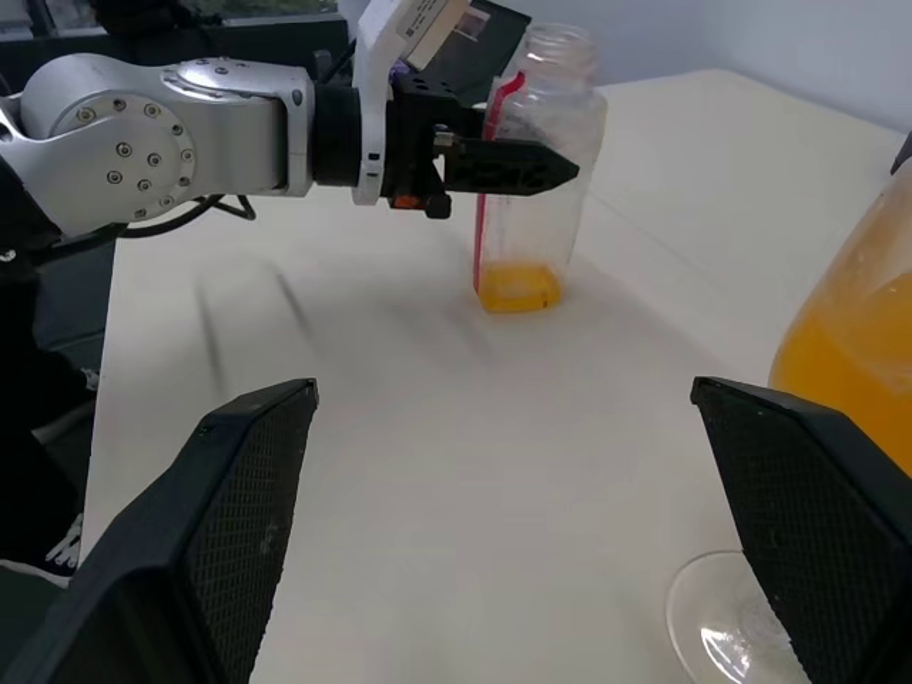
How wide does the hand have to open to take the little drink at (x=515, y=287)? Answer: I'd estimate 0.032 m.
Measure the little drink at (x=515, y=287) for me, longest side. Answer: It comes to about 0.052 m.
